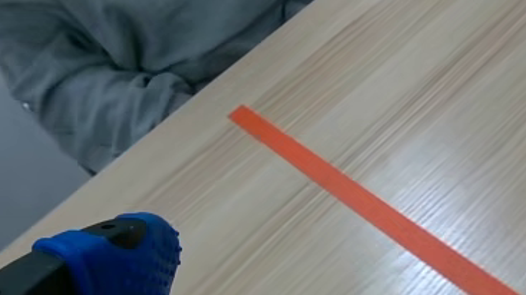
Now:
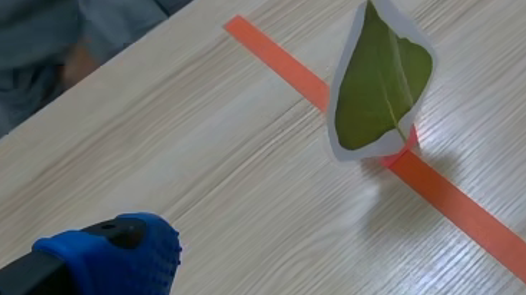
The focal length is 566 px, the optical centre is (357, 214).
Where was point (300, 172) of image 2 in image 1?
[314, 254]
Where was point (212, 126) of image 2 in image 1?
[225, 214]
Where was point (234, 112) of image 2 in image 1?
[245, 199]
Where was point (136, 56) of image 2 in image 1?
[146, 150]
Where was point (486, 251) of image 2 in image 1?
out of view
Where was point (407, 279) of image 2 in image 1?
out of view
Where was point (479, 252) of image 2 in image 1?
out of view
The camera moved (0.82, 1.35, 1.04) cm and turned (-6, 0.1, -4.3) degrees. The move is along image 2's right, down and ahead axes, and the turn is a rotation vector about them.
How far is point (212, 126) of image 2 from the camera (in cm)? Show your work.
In image 1: (225, 214)
Lens distortion: small
Corrected for the turn = (225, 214) rotated by (6, -0.1, 4.3) degrees = (226, 145)
Disparity in y = 145 - 126 = 19 px
Pixels from centre = 145 - 214 = -69 px
Depth = (focal length * move down - pixels from centre * move ahead) / disparity = (566 * 1.35 - (-69) * 1.04) / 19 = (764.1 - (-71.76)) / 19 = 835.86 / 19 = 44.0 cm
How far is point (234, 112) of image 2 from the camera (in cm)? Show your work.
In image 1: (245, 199)
Lens distortion: small
Corrected for the turn = (245, 199) rotated by (6, -0.1, 4.3) degrees = (247, 131)
Disparity in y = 131 - 112 = 19 px
Pixels from centre = 131 - 214 = -83 px
Depth = (focal length * move down - pixels from centre * move ahead) / disparity = (566 * 1.35 - (-83) * 1.04) / 19 = (764.1 - (-86.32)) / 19 = 850.42 / 19 = 44.8 cm
